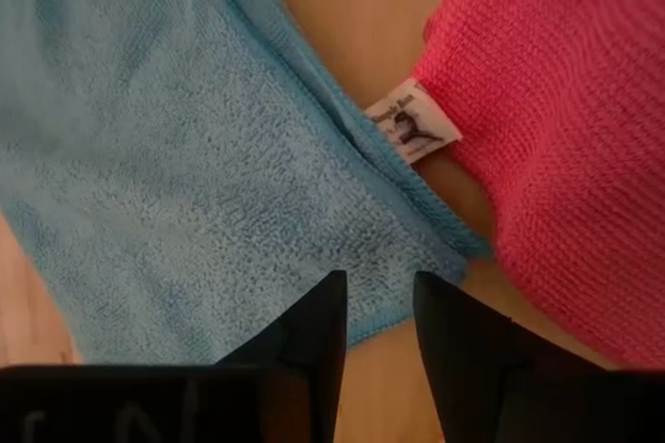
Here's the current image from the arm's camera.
forward distance from the gripper tips along the tool axis to the small white label: 25 mm
pink towel in view: yes
